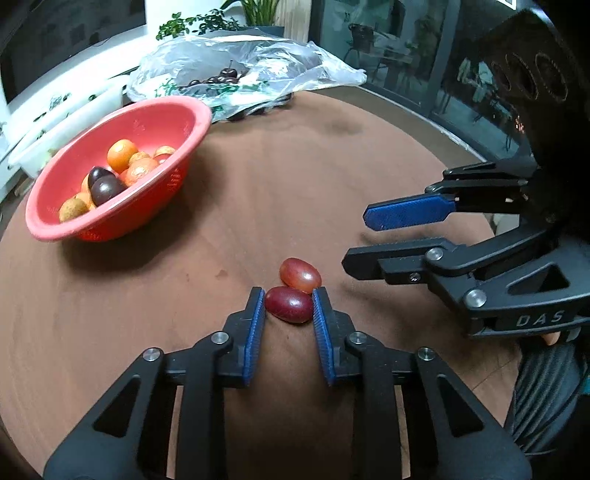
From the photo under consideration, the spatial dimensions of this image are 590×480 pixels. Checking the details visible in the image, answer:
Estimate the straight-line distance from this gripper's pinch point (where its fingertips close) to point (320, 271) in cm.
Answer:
2.9

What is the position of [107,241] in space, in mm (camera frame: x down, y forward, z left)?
(4, 146, 150)

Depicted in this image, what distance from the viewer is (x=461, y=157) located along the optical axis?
1.26 meters

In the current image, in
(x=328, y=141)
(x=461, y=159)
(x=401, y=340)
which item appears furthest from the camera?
(x=461, y=159)

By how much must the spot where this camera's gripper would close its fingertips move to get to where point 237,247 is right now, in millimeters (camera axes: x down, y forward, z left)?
(-27, 23, 34)

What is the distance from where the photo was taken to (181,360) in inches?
2.69

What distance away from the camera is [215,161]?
0.687 ft

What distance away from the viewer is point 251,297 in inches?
4.43

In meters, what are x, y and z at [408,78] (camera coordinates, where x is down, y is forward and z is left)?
(-1.531, 1.588, -1.168)

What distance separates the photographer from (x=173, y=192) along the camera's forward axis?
159 mm

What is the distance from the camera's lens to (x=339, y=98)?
1.55 meters

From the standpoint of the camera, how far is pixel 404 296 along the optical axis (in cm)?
13.8

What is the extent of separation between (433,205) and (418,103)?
7.327 ft

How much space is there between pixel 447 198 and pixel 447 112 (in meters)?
2.27

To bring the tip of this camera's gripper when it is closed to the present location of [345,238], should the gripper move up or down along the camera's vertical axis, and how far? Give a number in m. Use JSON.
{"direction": "up", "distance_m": 0.033}

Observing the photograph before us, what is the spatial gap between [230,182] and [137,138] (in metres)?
0.14

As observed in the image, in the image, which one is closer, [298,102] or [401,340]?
[401,340]

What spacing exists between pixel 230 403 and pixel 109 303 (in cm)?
10.6

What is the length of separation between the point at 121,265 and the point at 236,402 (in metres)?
0.12

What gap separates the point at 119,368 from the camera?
0.308 feet

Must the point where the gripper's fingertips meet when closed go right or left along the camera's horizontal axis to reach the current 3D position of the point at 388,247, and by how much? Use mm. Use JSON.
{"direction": "right", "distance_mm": 46}

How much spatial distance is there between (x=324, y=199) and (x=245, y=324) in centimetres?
12.7

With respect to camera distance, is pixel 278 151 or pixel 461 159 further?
pixel 461 159

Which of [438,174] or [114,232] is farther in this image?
[438,174]

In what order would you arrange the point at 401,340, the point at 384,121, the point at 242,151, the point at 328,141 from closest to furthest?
the point at 401,340
the point at 242,151
the point at 328,141
the point at 384,121

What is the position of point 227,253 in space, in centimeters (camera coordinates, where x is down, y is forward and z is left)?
(1.1, 15.0, 4.1)

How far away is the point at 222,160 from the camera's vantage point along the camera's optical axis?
21.1cm
